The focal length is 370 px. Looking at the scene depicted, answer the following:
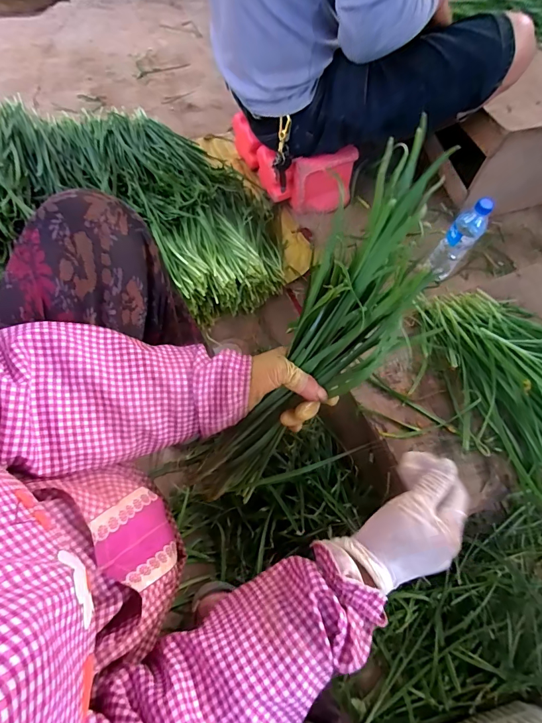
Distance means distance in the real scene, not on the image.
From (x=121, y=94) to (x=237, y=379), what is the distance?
1.30m

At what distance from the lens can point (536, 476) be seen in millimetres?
492

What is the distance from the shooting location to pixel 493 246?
0.94 m

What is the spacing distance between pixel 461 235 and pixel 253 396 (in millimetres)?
645

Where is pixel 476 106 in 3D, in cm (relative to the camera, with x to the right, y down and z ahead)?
(39.4, -48.8, 71.4)

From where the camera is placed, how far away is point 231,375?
36.1 centimetres

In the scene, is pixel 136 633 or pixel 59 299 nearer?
pixel 136 633

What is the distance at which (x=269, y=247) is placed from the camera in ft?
2.94

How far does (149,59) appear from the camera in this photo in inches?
50.43

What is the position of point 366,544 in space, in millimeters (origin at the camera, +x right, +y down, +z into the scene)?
(75, 144, 293)

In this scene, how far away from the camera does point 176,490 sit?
0.68 metres

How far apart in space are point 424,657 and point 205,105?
1510 mm

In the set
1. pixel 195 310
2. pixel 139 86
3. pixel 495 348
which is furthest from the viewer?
pixel 139 86

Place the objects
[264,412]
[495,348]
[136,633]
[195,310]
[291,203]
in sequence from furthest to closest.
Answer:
[291,203] > [195,310] > [495,348] > [264,412] > [136,633]

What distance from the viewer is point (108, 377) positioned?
33.5 centimetres

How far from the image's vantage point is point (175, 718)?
246 mm

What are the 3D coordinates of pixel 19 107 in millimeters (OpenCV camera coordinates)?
(-520, -524, 771)

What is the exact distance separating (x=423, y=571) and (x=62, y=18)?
2.11m

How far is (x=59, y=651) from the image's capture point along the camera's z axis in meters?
0.18

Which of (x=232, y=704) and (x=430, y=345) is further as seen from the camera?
(x=430, y=345)

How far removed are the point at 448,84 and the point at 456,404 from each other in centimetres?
59.3

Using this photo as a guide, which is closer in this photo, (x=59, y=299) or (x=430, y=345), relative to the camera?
(x=59, y=299)

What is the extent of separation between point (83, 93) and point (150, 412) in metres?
1.33
